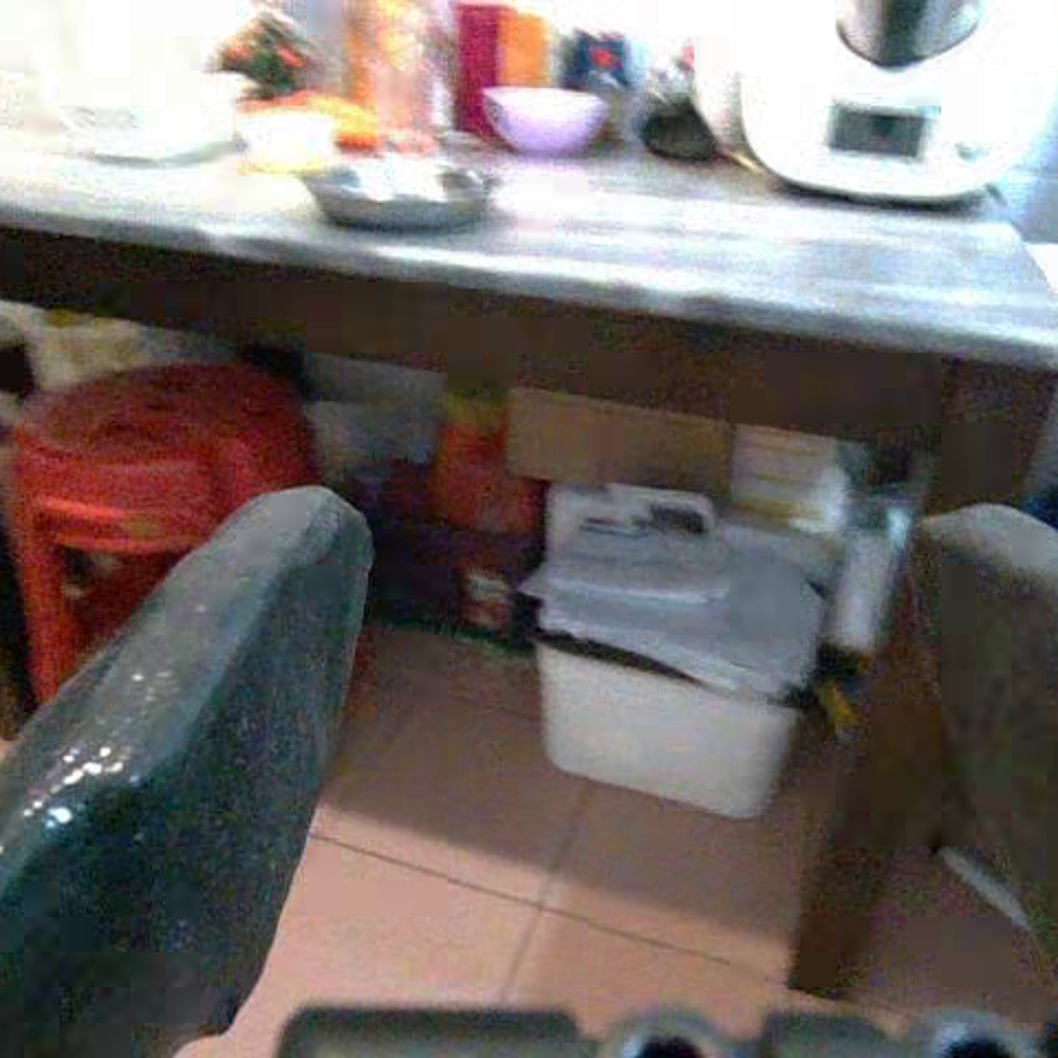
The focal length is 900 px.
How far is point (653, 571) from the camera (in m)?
1.050
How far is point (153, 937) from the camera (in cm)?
6.0
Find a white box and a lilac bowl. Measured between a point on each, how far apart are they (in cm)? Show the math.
White box: pixel (664, 737), depth: about 103.3 cm
Lilac bowl: pixel (536, 120), depth: about 99.3 cm
Offset in the image plane: about 71.0 cm
Depth offset = 103.3 - 99.3 = 4.0 cm
Total distance = sqrt(offset in the image plane^2 + depth offset^2) = sqrt(71.0^2 + 4.0^2) = 71.1 cm
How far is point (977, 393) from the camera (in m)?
0.546
